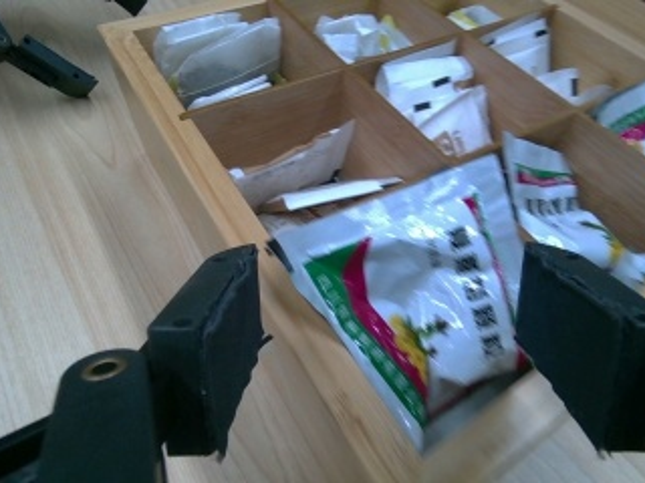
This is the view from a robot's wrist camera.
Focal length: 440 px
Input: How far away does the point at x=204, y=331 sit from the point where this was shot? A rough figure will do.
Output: 7cm
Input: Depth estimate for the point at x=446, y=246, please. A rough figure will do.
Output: 13cm
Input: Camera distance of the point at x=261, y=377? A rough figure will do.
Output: 18cm
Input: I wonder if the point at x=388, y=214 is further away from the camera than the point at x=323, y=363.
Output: yes
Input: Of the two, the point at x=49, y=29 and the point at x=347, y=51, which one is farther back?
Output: the point at x=49, y=29
